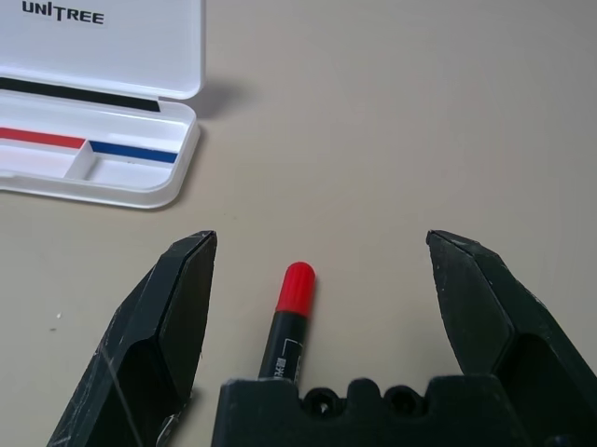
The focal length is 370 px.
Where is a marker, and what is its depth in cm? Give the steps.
Pixel: (286, 322)
Edge pixels: (273, 318), (308, 325)
Span in the image = √((308 - 273)² + (325 - 318)²) = 36 px
Real span ≈ 1.8 cm
Distance = focal length × real span / span in the image = 370 × 1.8 / 36 = 18.5 cm
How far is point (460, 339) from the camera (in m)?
0.097
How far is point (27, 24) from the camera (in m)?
0.248
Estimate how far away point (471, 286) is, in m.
0.093
